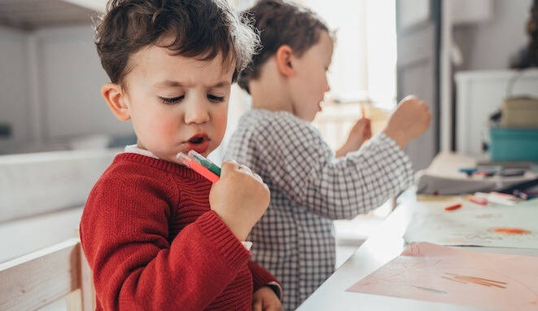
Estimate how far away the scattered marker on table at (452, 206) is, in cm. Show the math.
Edges: (444, 209), (461, 204)
Actual size ≈ 3.4 cm
Apparent size = sqrt((461 - 444)^2 + (209 - 204)^2) = 18 px
Focal length ≈ 510 px
Depth = focal length * actual size / apparent size = 510 * 3.4 / 18 = 96.3 cm
